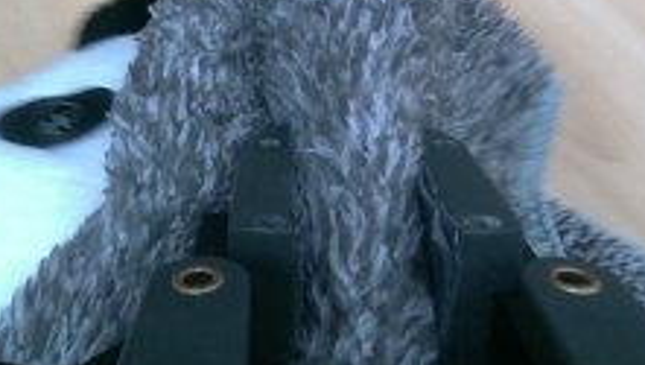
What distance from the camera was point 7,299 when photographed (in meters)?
0.096

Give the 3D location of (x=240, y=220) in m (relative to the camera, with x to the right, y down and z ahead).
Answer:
(-0.010, 0.004, 0.075)

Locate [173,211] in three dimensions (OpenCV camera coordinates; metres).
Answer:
(-0.022, 0.004, 0.093)

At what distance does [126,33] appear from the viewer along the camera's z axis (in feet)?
0.547

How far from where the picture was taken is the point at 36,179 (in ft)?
0.386

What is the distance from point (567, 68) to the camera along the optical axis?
240mm

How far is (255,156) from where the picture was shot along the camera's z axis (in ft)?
0.292

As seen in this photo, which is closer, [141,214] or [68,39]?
[141,214]

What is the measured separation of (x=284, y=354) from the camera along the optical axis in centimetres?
7.7

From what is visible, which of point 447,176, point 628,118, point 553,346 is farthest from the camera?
point 628,118

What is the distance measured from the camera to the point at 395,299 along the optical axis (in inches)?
3.14

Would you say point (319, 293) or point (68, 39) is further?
point (68, 39)

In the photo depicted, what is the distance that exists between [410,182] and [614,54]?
0.190 metres

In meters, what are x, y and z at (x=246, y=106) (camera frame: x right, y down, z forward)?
(-0.012, -0.012, 0.101)

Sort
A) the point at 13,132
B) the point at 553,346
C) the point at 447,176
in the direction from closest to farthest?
the point at 553,346
the point at 447,176
the point at 13,132

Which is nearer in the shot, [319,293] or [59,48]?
[319,293]

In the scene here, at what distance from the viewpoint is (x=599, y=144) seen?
22.9 centimetres

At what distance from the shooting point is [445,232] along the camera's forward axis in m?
0.076

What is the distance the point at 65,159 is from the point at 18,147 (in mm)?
23

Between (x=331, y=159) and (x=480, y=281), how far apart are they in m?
0.027

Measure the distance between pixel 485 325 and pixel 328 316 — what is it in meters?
0.019

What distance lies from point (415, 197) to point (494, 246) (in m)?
0.016
